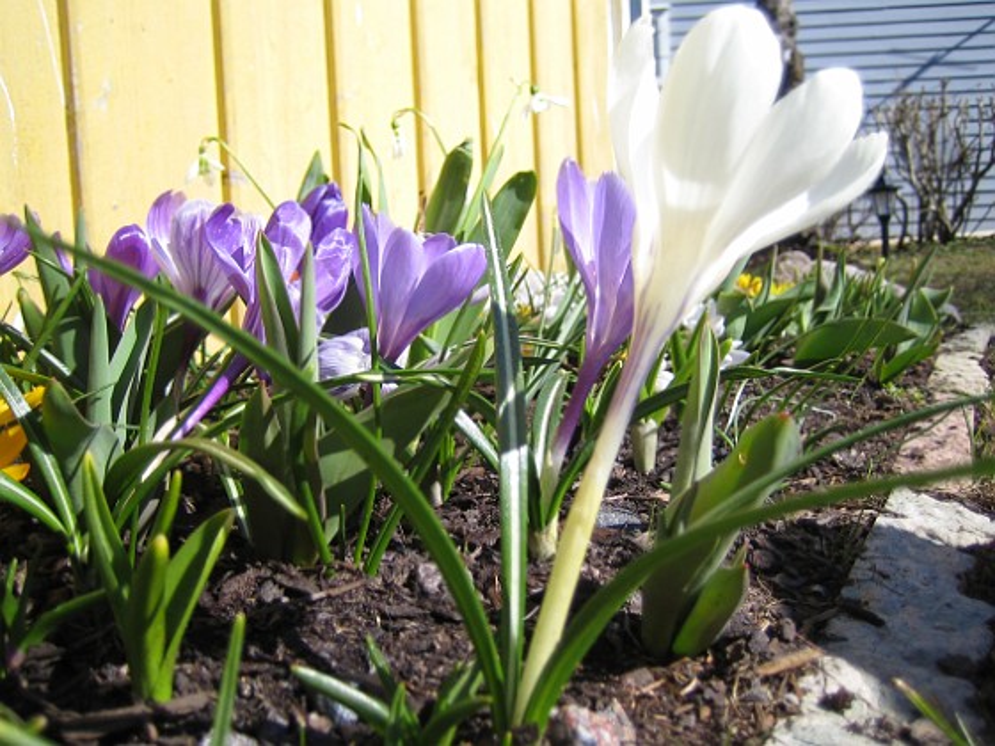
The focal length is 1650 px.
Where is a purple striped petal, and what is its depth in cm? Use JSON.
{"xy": [436, 295], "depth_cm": 45.8}
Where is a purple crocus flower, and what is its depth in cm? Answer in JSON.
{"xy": [601, 277], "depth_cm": 42.2}
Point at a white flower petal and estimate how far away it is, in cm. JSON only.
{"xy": [635, 121], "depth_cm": 37.2}
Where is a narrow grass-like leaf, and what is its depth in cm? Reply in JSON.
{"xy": [510, 459], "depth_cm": 39.4}
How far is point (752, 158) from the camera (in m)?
0.36
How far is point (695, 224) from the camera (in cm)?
36.9
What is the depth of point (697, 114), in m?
0.35
